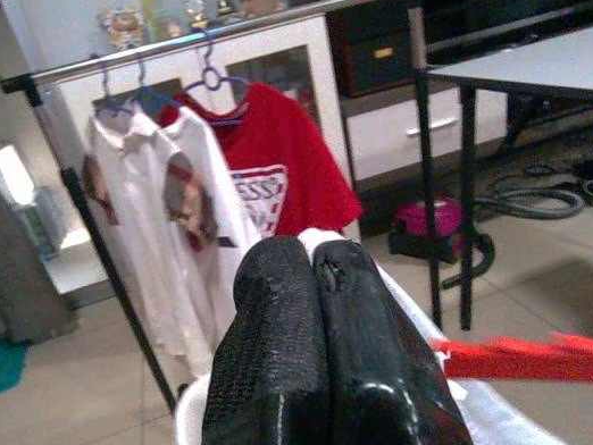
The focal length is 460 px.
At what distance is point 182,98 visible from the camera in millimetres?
840

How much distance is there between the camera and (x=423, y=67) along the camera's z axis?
904 millimetres

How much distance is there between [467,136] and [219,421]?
1049mm

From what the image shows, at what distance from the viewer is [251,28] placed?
2.625ft

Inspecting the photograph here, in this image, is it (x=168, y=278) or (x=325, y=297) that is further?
(x=168, y=278)

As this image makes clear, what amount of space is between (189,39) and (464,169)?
0.652 metres

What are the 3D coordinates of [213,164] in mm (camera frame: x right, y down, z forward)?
(-130, -90, 708)

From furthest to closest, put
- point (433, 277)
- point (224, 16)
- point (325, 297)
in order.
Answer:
1. point (224, 16)
2. point (433, 277)
3. point (325, 297)

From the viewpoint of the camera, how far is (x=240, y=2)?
4.617 feet

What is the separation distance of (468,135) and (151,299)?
2.473 feet

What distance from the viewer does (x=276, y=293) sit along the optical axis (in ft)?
0.234

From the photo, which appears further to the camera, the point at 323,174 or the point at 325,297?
the point at 323,174

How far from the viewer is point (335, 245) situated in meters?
0.087

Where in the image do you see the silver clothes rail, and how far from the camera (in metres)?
[243,26], 0.790 metres

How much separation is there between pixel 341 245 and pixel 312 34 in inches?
48.13

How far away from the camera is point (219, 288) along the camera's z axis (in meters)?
0.842

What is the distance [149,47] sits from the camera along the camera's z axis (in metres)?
0.760

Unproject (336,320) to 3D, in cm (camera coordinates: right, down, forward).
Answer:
(0.6, 1.5, 6.9)
